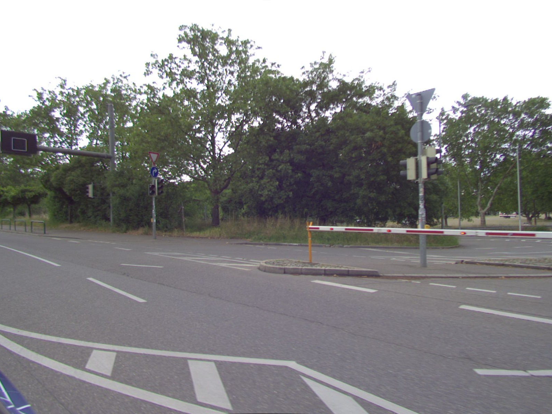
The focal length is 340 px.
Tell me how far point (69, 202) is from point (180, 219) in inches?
629

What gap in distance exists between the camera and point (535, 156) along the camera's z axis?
33.7 meters

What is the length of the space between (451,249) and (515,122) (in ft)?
82.8

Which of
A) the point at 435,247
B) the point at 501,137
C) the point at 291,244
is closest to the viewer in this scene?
the point at 291,244

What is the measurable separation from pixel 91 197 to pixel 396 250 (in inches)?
802

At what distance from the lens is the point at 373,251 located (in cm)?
1505

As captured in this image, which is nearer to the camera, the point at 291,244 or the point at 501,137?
the point at 291,244

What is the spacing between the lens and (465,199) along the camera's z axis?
40.5 meters

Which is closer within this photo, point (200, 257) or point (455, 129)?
point (200, 257)

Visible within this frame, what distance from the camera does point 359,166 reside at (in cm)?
1810

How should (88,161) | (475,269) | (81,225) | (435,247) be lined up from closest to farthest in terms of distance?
(475,269)
(435,247)
(88,161)
(81,225)

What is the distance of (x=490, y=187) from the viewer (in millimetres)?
40367

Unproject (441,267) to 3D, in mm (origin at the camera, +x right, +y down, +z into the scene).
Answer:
(4424, 1572, 9323)

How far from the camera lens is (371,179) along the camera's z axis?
17770mm

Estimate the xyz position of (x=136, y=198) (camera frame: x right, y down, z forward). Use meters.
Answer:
(-9.11, -0.54, 22.31)

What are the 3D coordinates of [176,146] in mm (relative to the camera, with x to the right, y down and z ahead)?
(-5663, -3355, 19375)

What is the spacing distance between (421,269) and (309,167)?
12.7m

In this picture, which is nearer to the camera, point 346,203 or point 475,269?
point 475,269

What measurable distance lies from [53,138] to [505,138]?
46.2 meters

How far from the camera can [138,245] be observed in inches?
649

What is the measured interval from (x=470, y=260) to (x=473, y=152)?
101 ft

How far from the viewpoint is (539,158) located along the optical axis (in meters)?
33.5

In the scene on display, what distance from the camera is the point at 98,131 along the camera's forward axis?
120 ft
